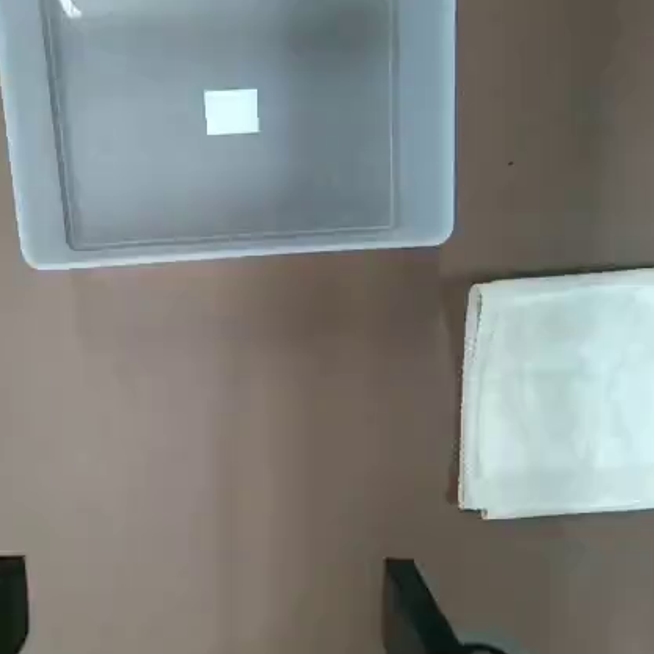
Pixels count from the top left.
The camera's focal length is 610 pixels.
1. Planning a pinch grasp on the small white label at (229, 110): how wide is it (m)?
Around 0.047 m, I'd say.
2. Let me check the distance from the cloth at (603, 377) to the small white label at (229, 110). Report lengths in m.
It comes to 0.429 m.
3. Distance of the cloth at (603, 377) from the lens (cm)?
I'd estimate 57.9 cm.
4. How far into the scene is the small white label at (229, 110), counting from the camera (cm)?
It's about 52.9 cm away.
